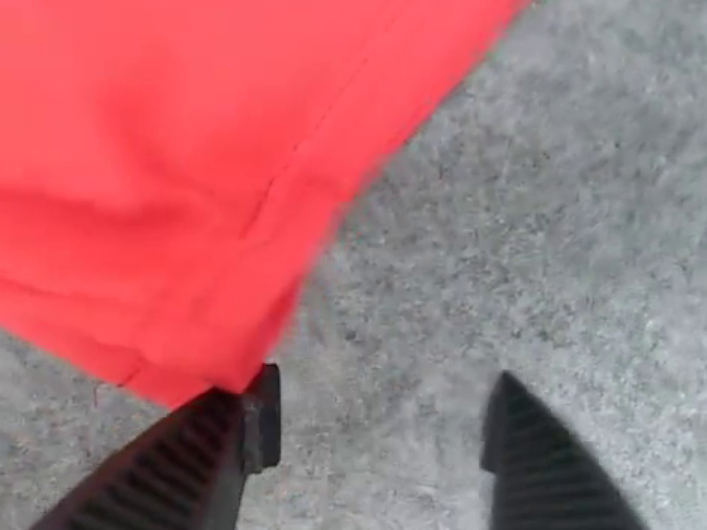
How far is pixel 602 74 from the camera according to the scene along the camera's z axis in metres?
0.175

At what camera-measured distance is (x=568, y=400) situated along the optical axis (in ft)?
0.673

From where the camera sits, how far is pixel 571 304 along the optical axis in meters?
0.195

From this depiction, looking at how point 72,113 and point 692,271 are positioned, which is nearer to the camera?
point 72,113

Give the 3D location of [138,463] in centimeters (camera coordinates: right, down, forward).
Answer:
(-3.2, 3.0, 9.9)

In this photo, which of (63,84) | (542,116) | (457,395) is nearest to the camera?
(63,84)

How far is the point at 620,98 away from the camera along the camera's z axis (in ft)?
0.583

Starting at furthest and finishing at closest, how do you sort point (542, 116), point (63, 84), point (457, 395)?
point (457, 395) > point (542, 116) > point (63, 84)

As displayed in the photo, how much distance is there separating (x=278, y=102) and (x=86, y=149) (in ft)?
0.149

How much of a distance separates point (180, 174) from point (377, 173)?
0.048m

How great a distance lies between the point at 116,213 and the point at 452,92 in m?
0.086

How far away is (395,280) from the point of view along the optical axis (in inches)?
7.18

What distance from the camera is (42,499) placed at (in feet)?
0.601

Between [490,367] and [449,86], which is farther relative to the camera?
[490,367]

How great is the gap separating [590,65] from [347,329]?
9.2 centimetres

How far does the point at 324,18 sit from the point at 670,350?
13.9 centimetres

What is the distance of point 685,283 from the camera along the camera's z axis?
199 millimetres

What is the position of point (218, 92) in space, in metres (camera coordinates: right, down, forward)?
(-0.031, -0.040, 0.156)

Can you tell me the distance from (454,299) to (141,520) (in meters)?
0.116

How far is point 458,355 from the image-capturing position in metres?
0.193

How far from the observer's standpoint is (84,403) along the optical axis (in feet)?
0.579

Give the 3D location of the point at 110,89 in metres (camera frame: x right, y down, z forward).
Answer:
(-0.055, -0.040, 0.153)
